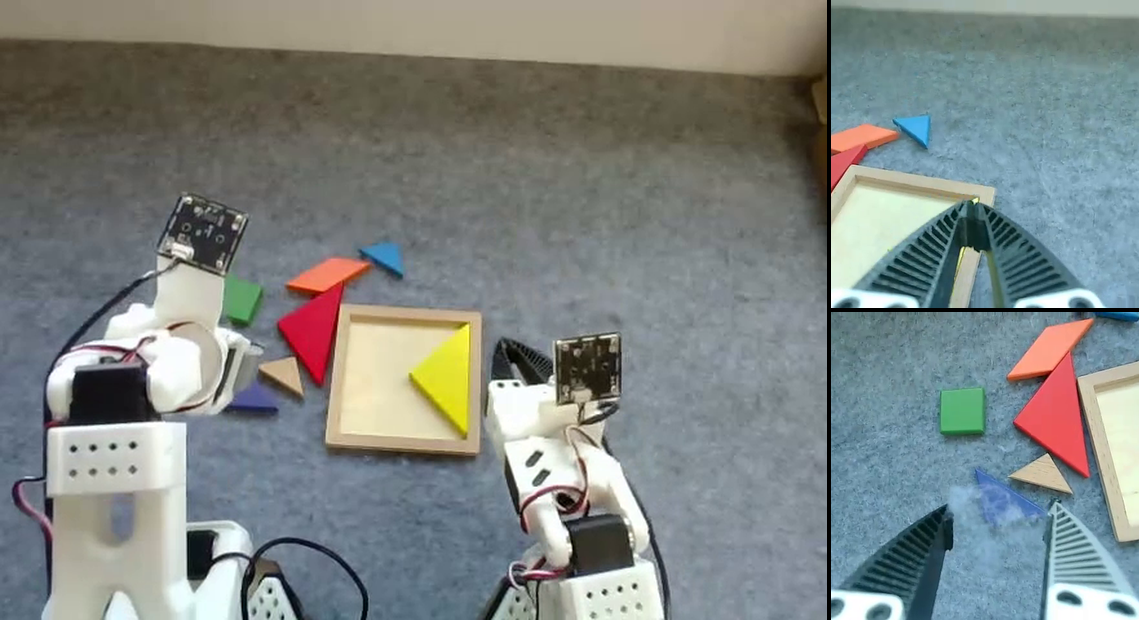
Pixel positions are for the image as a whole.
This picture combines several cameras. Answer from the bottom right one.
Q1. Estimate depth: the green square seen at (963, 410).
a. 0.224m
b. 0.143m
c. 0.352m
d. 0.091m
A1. a. 0.224m

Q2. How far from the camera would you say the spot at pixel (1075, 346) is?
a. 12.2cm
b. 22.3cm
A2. b. 22.3cm

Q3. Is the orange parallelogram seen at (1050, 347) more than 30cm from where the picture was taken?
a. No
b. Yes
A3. a. No

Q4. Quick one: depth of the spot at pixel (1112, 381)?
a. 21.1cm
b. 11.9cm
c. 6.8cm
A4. a. 21.1cm

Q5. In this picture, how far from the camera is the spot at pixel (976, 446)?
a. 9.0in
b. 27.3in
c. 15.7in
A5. a. 9.0in

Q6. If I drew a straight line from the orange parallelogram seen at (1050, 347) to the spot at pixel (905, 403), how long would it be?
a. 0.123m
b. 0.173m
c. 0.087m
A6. a. 0.123m

